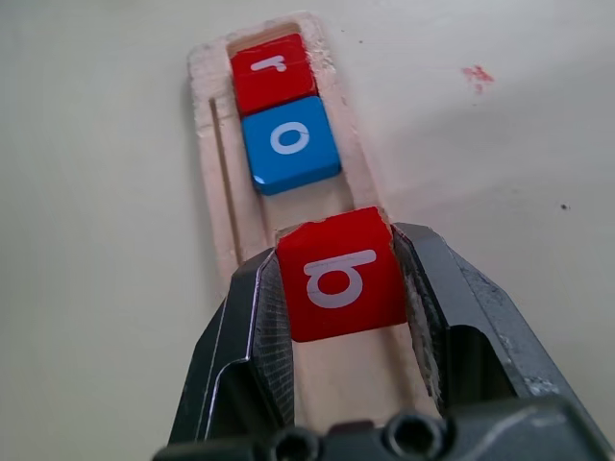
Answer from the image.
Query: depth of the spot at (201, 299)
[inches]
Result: 4.9 in
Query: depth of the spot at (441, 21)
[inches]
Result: 6.1 in
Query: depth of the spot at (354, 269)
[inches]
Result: 3.6 in
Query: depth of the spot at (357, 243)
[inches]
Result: 3.7 in
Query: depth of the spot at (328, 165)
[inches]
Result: 5.0 in
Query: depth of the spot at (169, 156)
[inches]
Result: 5.7 in
